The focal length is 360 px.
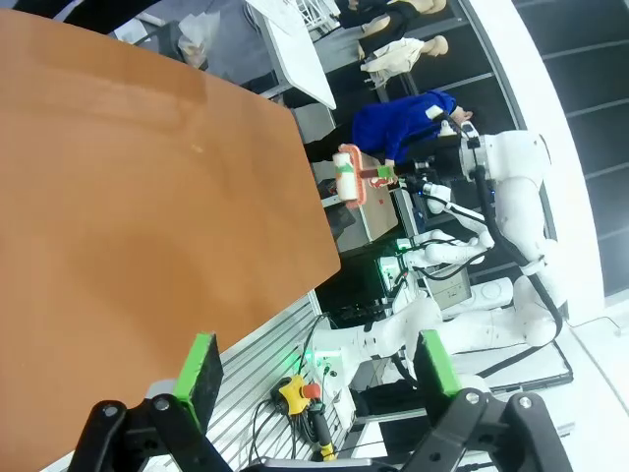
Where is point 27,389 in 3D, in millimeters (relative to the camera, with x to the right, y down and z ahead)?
(-291, 150, 252)

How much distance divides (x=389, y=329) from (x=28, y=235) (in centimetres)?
88.5

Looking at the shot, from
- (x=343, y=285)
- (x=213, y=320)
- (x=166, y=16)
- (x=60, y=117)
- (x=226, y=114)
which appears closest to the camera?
(x=60, y=117)

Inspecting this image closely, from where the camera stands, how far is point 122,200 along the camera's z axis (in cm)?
45.6

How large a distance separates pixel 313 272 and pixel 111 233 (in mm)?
636

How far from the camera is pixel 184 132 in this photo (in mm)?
627

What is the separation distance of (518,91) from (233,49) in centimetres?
276.9

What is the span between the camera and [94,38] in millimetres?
444

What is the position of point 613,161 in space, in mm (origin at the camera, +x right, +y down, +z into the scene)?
(3370, -894, 2914)

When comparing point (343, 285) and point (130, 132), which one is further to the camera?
point (343, 285)

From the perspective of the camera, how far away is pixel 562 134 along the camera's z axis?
291.8cm

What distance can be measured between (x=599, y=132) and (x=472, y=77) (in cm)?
161.9

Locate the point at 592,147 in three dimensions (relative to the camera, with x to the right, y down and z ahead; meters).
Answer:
(3.066, -1.040, 2.980)

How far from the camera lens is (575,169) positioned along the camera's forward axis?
2937mm

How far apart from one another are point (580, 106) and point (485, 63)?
120.5cm

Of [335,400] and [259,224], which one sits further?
[335,400]

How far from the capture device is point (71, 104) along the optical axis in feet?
1.29

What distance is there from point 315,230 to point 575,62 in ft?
12.71

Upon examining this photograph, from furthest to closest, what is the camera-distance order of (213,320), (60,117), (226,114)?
(226,114) > (213,320) > (60,117)

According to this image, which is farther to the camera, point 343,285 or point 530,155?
point 343,285

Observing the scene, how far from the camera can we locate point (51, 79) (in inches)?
14.20

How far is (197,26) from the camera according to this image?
126.6cm

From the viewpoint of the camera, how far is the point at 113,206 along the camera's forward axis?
17.27 inches
